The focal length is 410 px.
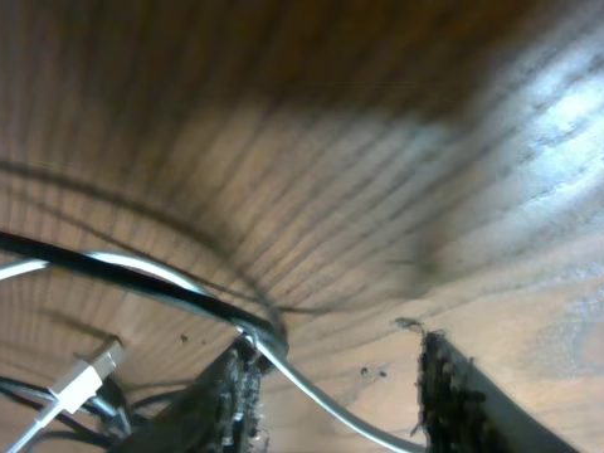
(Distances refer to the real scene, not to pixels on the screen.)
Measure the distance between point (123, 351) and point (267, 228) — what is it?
0.380ft

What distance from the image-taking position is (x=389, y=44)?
0.054m

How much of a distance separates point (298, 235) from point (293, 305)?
0.031 metres

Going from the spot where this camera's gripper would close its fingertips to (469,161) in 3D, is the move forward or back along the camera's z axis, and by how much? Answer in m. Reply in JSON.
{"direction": "back", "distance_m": 0.030}

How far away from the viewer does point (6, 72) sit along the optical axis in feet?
0.234

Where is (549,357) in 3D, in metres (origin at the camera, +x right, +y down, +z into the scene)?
(0.069, 0.037, 0.109)

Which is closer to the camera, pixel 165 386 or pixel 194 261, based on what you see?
pixel 194 261

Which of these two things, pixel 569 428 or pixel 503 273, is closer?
pixel 503 273

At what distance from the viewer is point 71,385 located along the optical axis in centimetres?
16.6

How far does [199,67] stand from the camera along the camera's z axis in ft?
0.205

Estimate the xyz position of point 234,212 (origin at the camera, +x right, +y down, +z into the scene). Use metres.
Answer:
(-0.014, -0.003, 0.087)

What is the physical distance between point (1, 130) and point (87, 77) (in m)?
0.028

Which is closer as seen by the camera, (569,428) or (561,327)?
(561,327)

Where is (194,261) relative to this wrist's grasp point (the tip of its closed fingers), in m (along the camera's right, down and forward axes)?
(-0.034, -0.026, 0.011)

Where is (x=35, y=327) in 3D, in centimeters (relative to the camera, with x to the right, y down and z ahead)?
(-10.5, 4.0, 16.9)

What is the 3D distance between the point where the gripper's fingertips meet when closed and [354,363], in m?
0.044

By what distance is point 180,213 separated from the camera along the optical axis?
9.2cm

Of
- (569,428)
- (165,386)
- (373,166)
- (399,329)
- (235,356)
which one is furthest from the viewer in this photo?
(165,386)

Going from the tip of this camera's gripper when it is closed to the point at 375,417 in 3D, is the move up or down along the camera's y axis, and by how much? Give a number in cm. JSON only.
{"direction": "down", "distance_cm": 4.9}

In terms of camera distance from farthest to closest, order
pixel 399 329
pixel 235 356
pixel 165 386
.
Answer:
pixel 165 386 > pixel 399 329 > pixel 235 356

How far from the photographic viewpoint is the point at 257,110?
6.6 centimetres

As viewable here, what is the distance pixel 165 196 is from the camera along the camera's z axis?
0.289ft

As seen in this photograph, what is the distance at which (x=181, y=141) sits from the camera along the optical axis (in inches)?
2.95

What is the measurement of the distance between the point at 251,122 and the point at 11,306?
138mm

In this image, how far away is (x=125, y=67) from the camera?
65mm

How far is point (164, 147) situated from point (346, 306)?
0.060 m

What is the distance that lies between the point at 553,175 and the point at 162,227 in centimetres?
8.1
